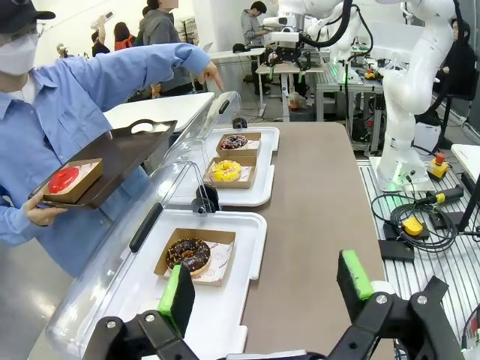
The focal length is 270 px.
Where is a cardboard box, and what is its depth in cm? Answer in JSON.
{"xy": [245, 161], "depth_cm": 83.5}
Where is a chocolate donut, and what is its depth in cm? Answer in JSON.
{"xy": [190, 250], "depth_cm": 54.4}
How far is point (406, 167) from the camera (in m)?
0.846
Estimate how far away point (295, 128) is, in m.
1.039
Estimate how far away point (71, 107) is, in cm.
57.2
